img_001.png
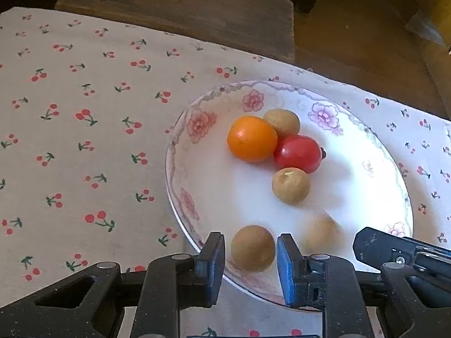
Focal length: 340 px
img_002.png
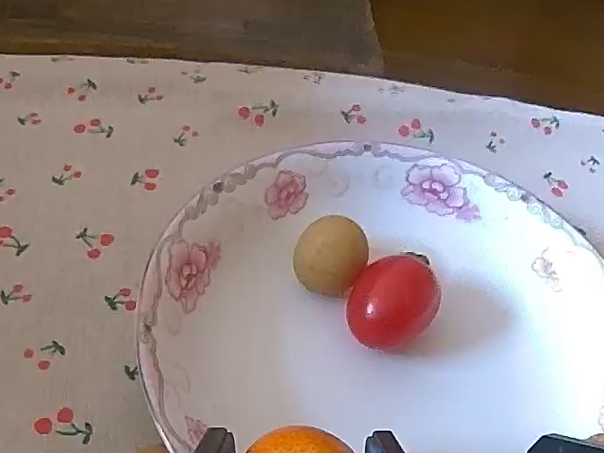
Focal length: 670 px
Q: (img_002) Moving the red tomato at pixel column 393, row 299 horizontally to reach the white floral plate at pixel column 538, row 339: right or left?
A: right
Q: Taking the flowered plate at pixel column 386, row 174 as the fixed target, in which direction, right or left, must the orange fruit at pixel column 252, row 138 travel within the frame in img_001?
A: right
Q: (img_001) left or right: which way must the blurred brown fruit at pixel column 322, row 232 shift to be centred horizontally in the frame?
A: left
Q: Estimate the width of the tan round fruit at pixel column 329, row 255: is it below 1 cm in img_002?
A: No.
